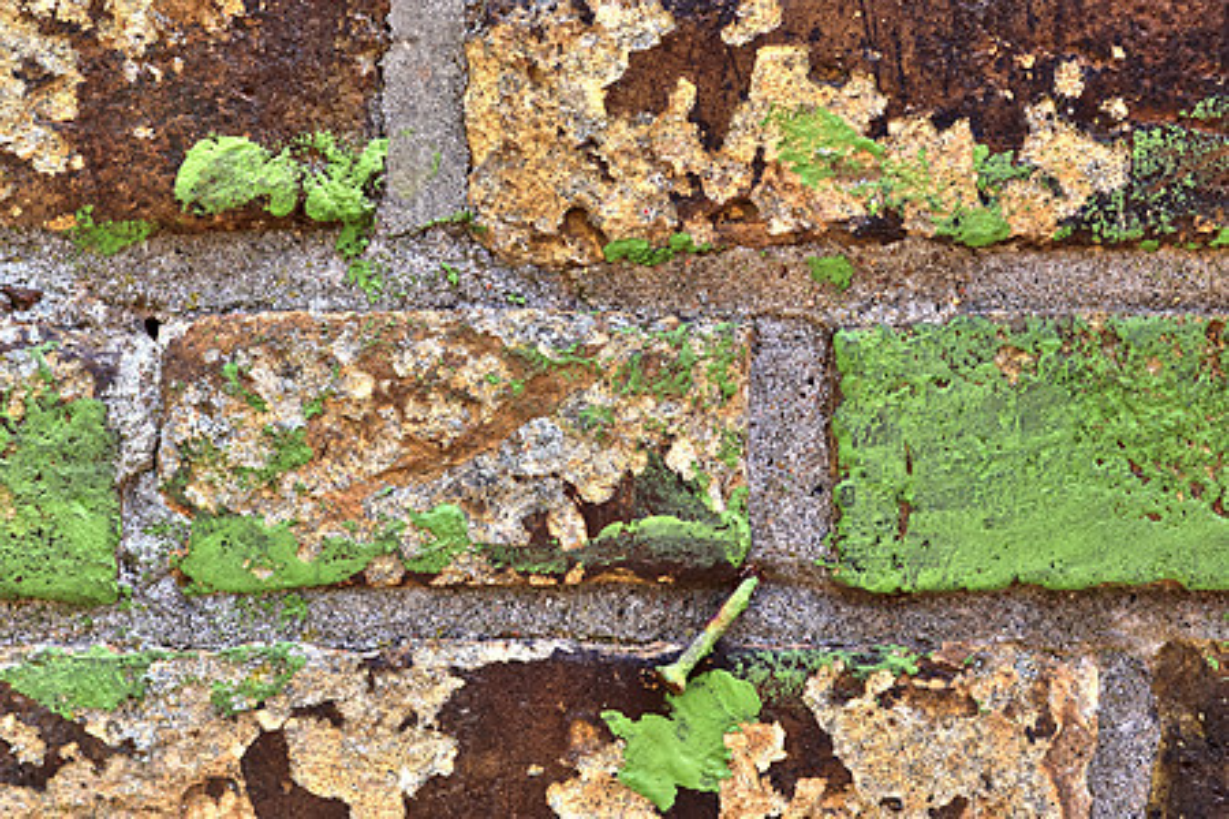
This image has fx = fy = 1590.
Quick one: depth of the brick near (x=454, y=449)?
Close to 11.3 inches.
